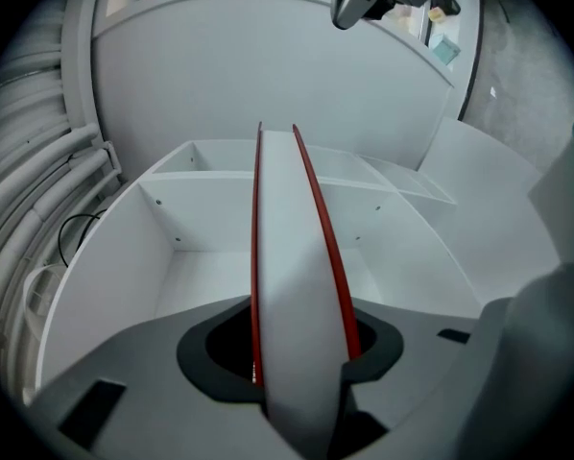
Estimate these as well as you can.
Could you estimate how far the spot at pixel (366, 137) is from the camera, in inches? Roughly is fine. Leave out the unit. -> 30
Verify: the spot at pixel (204, 233) has smaller depth from the camera than the spot at pixel (163, 201). (yes/no) -> No
Can you tell if the spot at pixel (211, 202) is closer to the camera than the spot at pixel (396, 274)? (yes/no) -> Yes
Depth-wise, which is further back, the spot at pixel (385, 132) or the spot at pixel (203, 293)? -> spot at pixel (385, 132)
